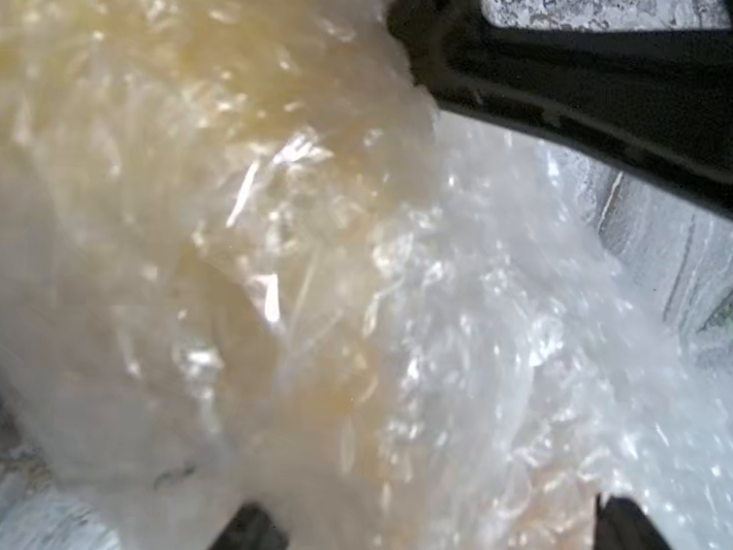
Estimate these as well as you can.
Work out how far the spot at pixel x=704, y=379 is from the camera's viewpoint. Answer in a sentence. The scene depth at the spot at pixel x=704, y=379 is 24.6 centimeters.
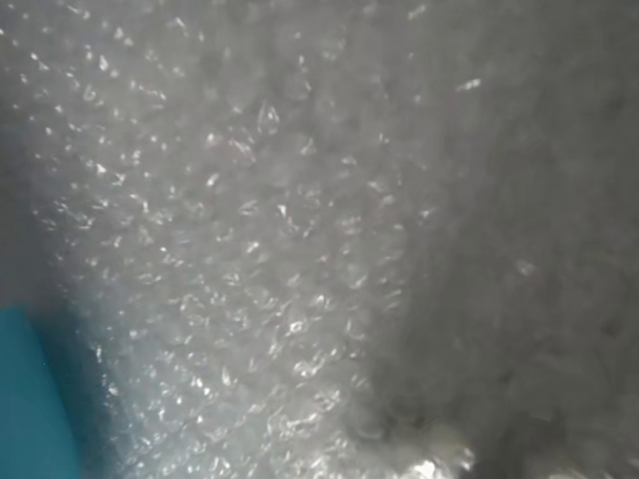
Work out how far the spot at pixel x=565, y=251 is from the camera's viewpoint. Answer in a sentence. The scene depth at the spot at pixel x=565, y=251 is 7.4 centimeters.
